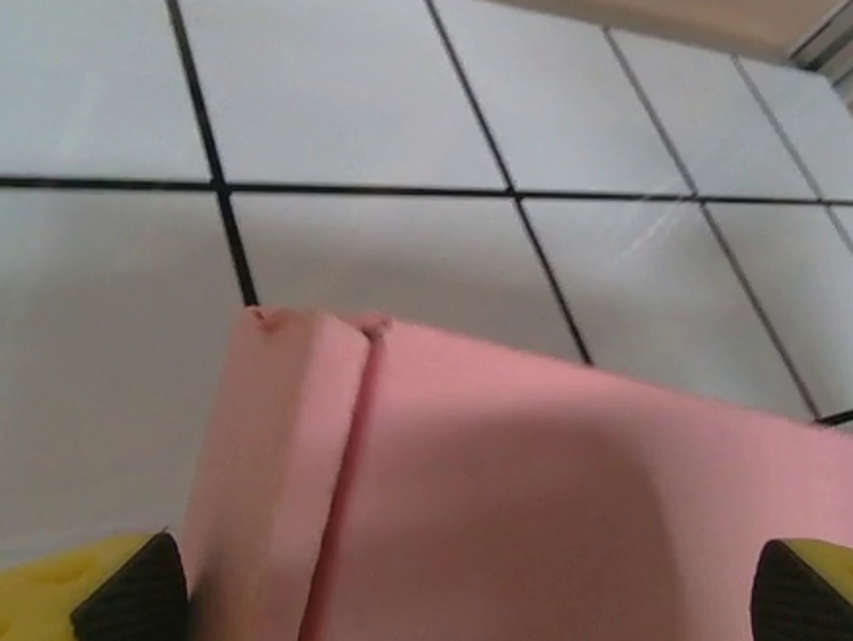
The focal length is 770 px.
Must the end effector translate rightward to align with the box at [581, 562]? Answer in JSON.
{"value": true}
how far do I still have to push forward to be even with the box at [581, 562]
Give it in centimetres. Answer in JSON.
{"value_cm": 0.6}
